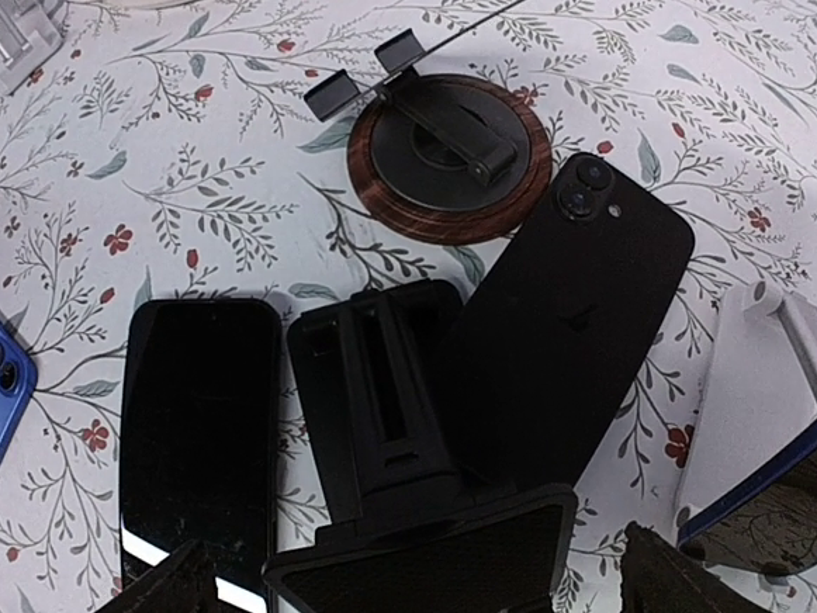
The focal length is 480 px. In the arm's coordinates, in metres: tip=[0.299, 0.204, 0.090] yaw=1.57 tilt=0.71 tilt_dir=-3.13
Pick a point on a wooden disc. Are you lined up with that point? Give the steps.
Wooden disc: pixel (433, 227)
Spot straight below the gripper: (418, 568)
Error right in the image: about 0.008 m
Error up in the image: about 0.115 m
Image right, in the arm's axes = (cos(yaw), sin(yaw)) = (cos(1.57), sin(1.57)) = (0.001, 1.000)
Image up, in the arm's axes = (-sin(yaw), cos(yaw)) = (-1.000, 0.001)
Move = error right * image right + error up * image up = 0.008 * (0.001, 1.000) + 0.115 * (-1.000, 0.001) = (-0.115, 0.008) m
Target = tip + move = (0.299, 0.204) + (-0.115, 0.008) = (0.184, 0.212) m
Distance to move = sqrt((-0.115)^2 + 0.008^2) = 0.115 m
Lined up (within 0.02 m)? 0.115 >= 0.02, so no
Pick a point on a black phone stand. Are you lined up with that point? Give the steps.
Black phone stand: pixel (428, 561)
Spot straight below the gripper: (418, 568)
Error right in the image: about 0.002 m
Error up in the image: about 0.002 m
Image right, in the arm's axes = (cos(yaw), sin(yaw)) = (cos(1.57), sin(1.57)) = (0.001, 1.000)
Image up, in the arm's axes = (-sin(yaw), cos(yaw)) = (-1.000, 0.001)
Move = error right * image right + error up * image up = 0.002 * (0.001, 1.000) + 0.002 * (-1.000, 0.001) = (-0.002, 0.002) m
Target = tip + move = (0.299, 0.204) + (-0.002, 0.002) = (0.297, 0.206) m
Distance to move = sqrt((-0.002)^2 + 0.002^2) = 0.003 m
Lined up (within 0.02 m)? 0.003 < 0.02, so yes
